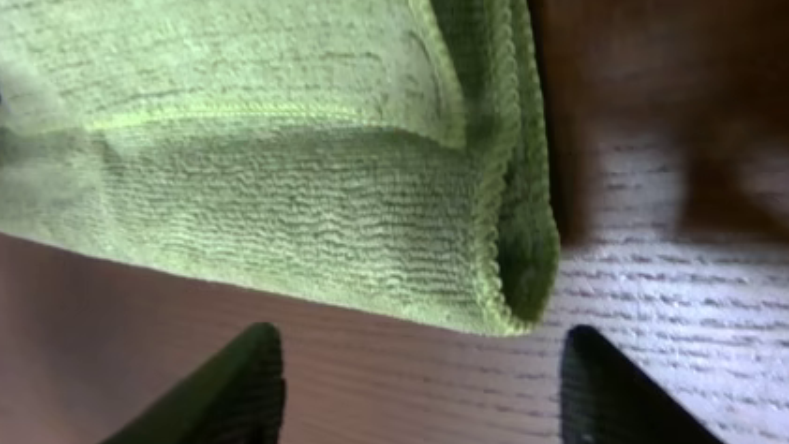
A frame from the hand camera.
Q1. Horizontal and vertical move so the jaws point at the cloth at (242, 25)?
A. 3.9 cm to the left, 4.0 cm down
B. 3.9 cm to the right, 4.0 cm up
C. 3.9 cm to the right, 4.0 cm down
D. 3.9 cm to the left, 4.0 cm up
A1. D.

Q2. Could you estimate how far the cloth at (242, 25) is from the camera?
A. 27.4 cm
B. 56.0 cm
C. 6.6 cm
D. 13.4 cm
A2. D.

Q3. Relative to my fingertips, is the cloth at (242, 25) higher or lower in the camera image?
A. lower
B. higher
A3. B.

